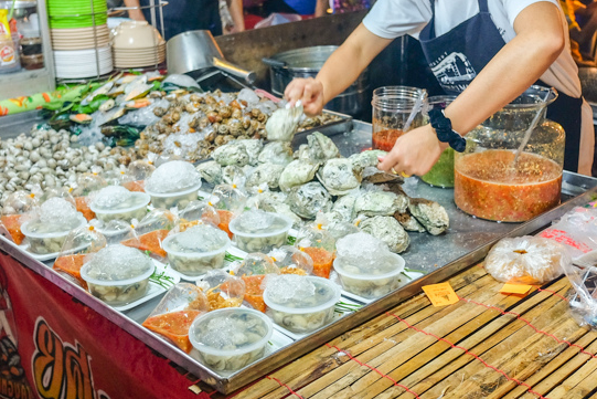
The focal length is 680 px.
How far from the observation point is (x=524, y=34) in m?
1.71

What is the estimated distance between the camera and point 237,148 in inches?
88.0

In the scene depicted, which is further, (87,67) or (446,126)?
(87,67)

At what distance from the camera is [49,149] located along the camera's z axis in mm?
2508

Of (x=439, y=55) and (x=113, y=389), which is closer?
(x=113, y=389)

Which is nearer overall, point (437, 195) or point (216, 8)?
point (437, 195)

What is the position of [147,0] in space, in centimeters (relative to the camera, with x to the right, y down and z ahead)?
(-101, -133, 453)

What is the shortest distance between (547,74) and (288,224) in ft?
3.52

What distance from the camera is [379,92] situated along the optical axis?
232 centimetres

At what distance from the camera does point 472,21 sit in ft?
6.95

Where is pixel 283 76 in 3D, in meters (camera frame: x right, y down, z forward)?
(-0.07, -0.57, 3.16)

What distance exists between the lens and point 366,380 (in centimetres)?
129

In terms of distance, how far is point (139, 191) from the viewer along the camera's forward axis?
2.06 m

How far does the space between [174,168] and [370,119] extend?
1.66m

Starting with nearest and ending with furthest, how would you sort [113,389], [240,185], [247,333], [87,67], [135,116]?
[247,333], [113,389], [240,185], [135,116], [87,67]

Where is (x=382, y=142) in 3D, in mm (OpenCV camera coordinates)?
(276, -189, 2211)

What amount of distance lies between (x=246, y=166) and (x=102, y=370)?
0.81 meters

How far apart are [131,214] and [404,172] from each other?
2.50 feet

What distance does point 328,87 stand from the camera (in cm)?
238

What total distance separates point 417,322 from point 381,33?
1217 millimetres

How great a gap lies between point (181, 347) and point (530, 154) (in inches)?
43.6

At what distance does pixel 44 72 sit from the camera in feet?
10.5

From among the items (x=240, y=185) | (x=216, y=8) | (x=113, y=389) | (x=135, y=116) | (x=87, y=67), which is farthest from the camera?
(x=216, y=8)
